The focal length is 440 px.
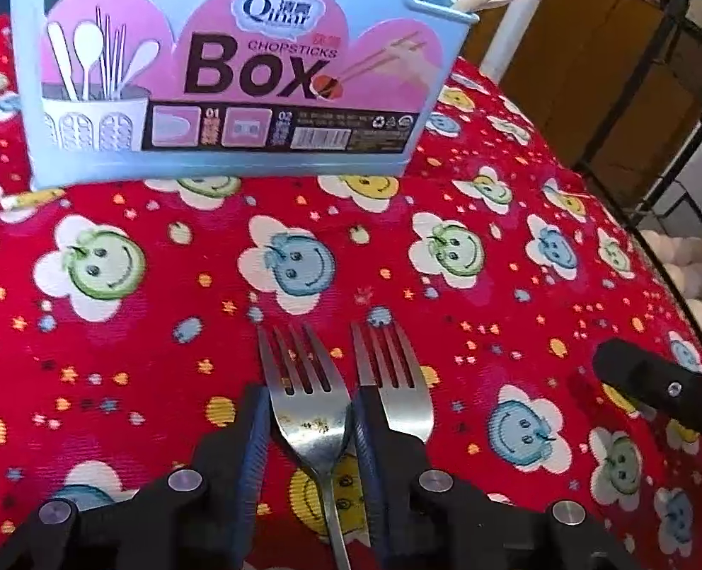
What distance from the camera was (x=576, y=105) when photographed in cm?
86.9

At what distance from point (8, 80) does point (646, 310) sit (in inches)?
17.12

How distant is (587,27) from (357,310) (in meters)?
1.073

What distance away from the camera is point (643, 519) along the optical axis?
0.136 meters

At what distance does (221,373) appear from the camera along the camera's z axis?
0.129 metres

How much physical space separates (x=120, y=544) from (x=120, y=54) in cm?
14.5

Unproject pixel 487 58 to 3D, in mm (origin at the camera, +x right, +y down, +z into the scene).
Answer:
(471, -752, 1275)

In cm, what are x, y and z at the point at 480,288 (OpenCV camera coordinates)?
(5.8, 0.2, 19.0)

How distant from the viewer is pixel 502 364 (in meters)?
0.168

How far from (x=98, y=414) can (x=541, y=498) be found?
14.9 centimetres

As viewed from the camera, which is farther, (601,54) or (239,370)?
(601,54)

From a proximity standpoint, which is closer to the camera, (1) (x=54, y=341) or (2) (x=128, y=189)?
(1) (x=54, y=341)

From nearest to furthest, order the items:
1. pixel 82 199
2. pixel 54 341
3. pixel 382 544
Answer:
pixel 382 544
pixel 54 341
pixel 82 199

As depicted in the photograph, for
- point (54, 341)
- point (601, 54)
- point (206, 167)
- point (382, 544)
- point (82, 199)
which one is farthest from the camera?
point (601, 54)

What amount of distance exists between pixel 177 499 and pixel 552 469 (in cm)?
13.2

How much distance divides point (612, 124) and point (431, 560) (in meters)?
0.504

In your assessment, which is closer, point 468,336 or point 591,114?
point 468,336

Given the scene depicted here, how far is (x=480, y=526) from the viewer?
0.067 metres

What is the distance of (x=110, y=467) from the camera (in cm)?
10.0

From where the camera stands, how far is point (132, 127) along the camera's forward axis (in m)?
0.146

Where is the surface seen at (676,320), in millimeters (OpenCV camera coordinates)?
(218, 23, 232)

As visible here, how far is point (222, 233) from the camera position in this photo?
0.513 feet

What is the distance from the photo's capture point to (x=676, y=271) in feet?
1.143
